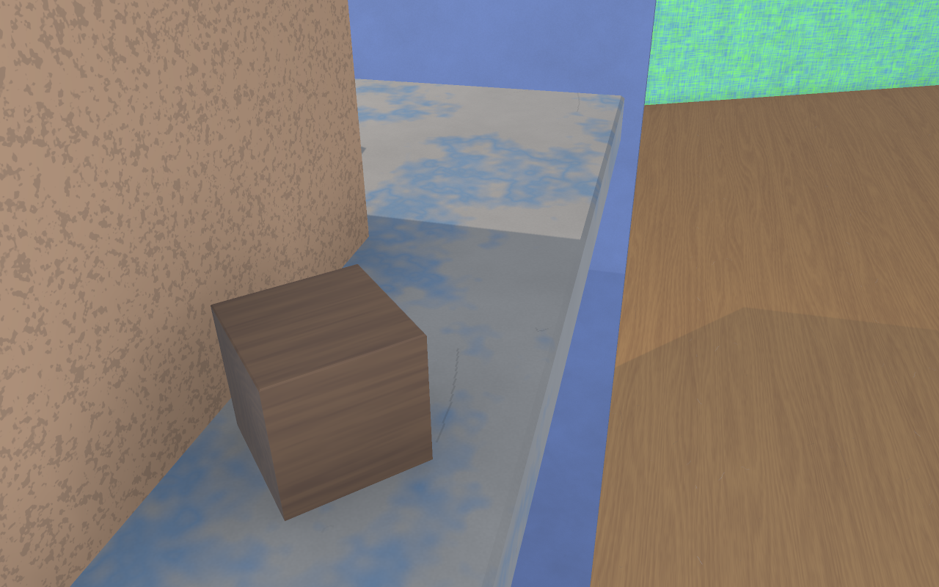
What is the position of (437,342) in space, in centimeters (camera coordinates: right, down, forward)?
(-1.0, 1.5, 22.9)

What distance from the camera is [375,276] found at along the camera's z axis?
0.263 meters

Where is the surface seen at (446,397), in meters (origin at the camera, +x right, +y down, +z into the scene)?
(-0.006, 0.028, 0.206)

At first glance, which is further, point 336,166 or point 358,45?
point 358,45

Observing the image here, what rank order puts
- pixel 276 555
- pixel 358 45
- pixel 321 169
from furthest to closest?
pixel 358 45 → pixel 321 169 → pixel 276 555

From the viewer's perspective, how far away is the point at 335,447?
0.548 feet

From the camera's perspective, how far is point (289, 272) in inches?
9.07

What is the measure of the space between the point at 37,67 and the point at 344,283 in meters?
0.079

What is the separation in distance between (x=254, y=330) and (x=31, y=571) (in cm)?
6.2

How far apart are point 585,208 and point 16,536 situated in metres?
0.229

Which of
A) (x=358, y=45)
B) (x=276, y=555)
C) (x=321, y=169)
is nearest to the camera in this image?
(x=276, y=555)

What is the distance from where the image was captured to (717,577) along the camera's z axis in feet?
3.310

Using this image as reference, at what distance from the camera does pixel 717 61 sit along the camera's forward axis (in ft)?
8.878

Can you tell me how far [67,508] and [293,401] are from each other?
5.0cm

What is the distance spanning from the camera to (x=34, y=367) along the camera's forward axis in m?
0.139

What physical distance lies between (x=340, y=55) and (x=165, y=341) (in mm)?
116

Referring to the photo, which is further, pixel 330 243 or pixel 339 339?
pixel 330 243

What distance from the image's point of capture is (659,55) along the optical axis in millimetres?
2656

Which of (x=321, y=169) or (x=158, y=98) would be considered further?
(x=321, y=169)

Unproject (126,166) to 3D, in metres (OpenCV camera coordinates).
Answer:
(-0.071, -0.026, 0.155)

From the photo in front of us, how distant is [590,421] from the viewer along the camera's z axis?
2.127 ft

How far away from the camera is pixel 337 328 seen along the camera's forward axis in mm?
168

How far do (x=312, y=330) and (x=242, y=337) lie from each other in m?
0.015
